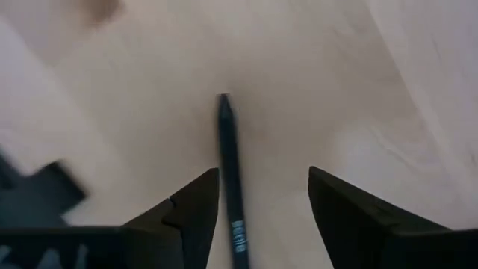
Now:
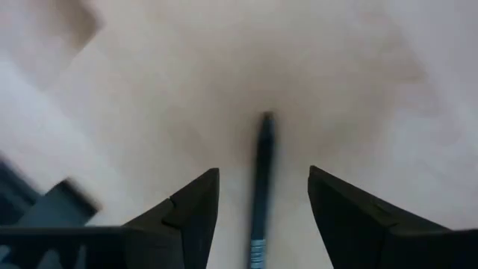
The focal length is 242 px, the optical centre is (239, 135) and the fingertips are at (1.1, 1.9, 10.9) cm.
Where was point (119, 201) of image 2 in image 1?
[107, 187]
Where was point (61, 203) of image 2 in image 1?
[51, 186]
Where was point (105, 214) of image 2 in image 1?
[95, 199]
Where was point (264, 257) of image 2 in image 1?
[245, 239]
